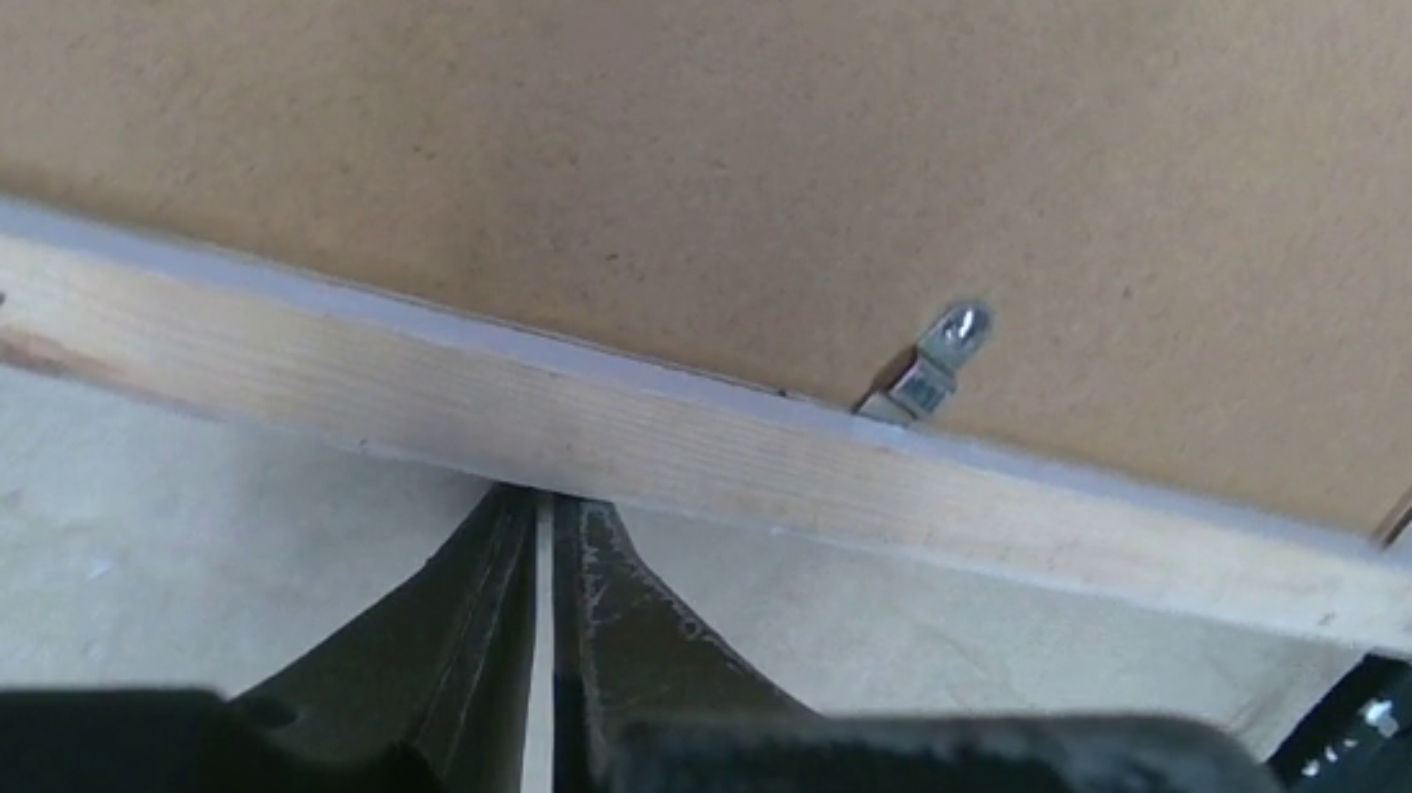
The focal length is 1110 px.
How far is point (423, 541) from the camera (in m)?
0.152
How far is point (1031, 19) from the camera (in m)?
0.130
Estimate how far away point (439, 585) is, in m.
0.100
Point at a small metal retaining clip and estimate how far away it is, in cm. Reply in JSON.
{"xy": [949, 341], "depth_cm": 15.2}
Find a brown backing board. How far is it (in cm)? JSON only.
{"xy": [691, 19], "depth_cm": 12.3}
